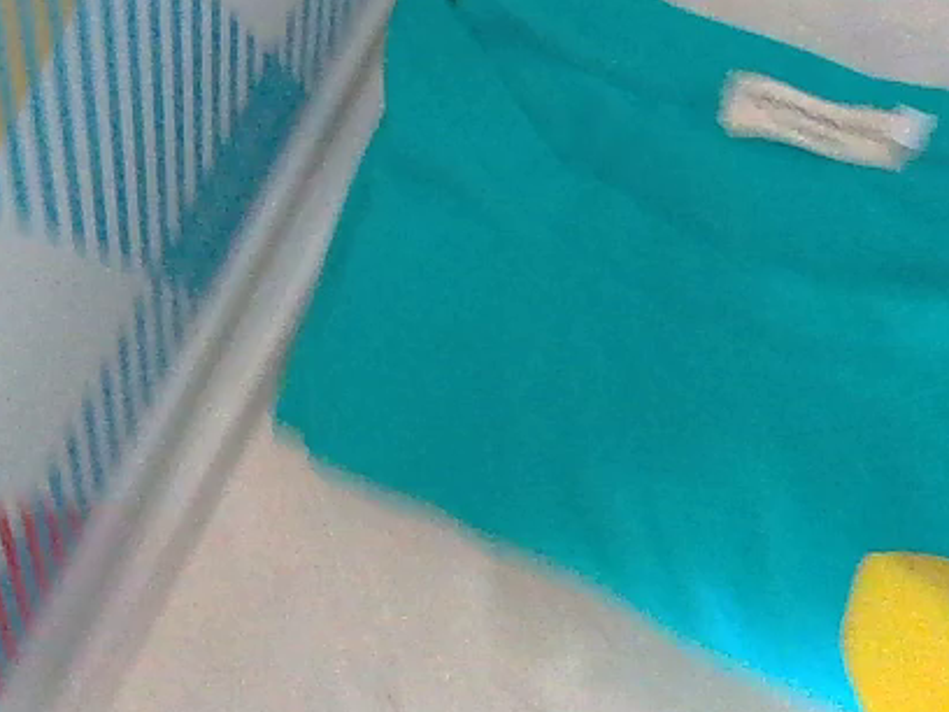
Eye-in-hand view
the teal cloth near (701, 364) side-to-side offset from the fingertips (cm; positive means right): 7.0
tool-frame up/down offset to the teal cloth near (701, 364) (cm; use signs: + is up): -3.8
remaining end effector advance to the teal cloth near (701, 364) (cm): 10.5
